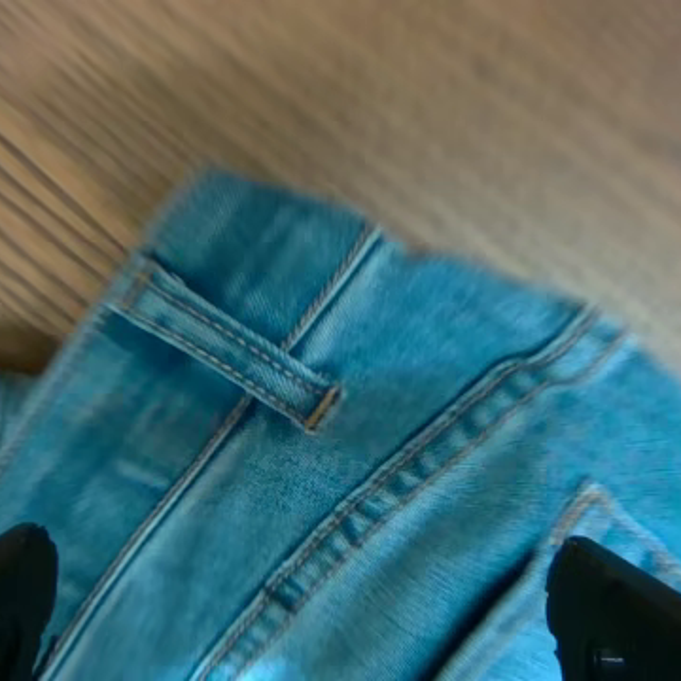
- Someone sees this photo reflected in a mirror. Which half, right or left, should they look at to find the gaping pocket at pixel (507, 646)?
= left
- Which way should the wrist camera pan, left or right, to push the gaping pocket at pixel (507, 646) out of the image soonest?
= left
